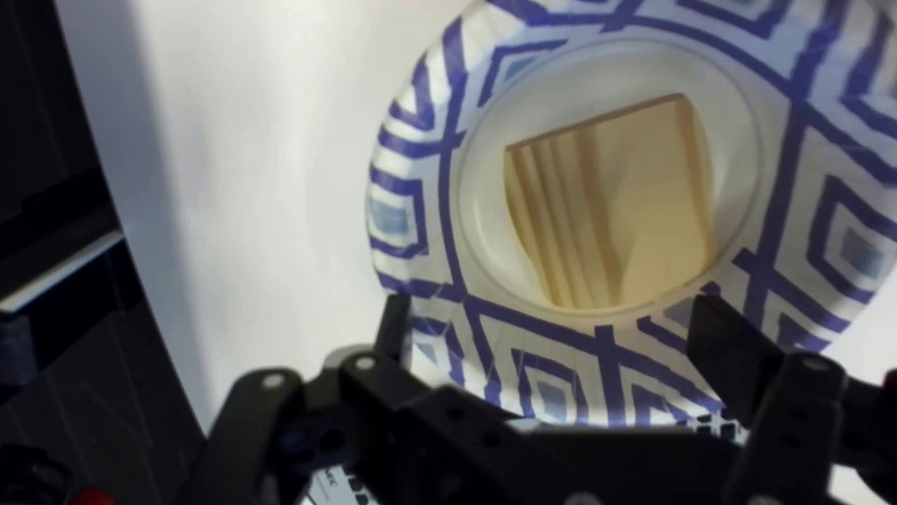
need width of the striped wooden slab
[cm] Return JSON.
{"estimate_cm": 6.3}
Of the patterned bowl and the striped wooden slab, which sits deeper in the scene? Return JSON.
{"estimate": "striped wooden slab"}
